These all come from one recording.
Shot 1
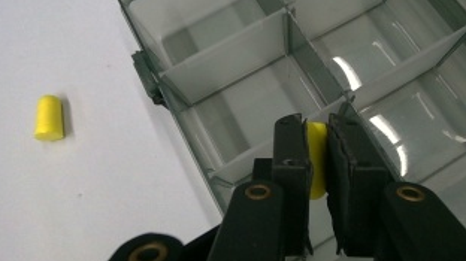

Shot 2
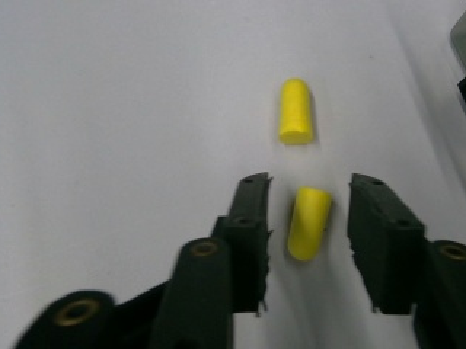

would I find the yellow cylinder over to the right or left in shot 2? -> Right.
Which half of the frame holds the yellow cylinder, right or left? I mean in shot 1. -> Left.
